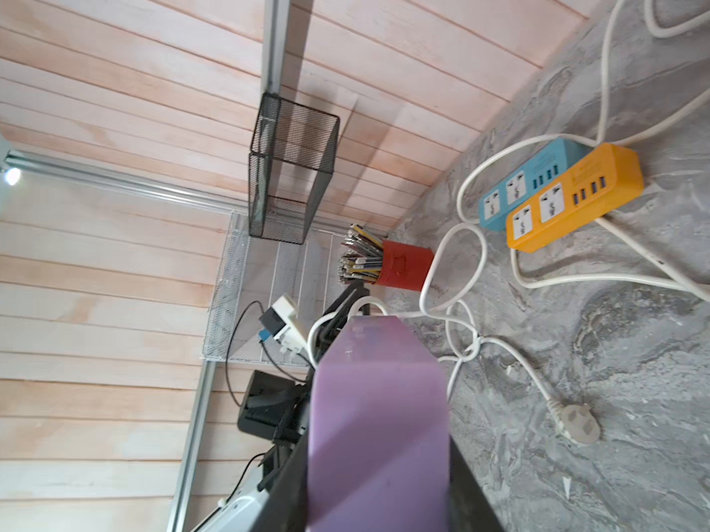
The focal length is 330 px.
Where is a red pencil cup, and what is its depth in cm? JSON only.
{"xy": [406, 260], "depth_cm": 66.9}
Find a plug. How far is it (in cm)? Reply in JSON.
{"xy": [578, 426], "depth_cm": 32.7}
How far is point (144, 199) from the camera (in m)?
0.860
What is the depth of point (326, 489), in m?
0.074
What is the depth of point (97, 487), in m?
0.682
